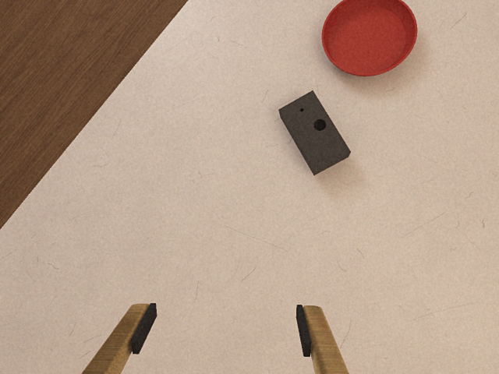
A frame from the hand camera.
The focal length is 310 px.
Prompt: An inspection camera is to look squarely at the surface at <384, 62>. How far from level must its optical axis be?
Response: 89°

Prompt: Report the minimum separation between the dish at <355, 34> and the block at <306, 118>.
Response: 38 mm

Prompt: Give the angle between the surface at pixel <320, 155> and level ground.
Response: 0°

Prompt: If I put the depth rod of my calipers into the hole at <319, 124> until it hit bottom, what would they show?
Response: 15 mm

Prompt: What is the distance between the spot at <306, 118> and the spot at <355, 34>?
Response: 117 mm

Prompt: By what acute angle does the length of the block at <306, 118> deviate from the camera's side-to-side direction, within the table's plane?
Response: 63°

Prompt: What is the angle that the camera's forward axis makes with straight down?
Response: 14°

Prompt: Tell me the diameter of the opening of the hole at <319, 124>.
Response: 13 mm

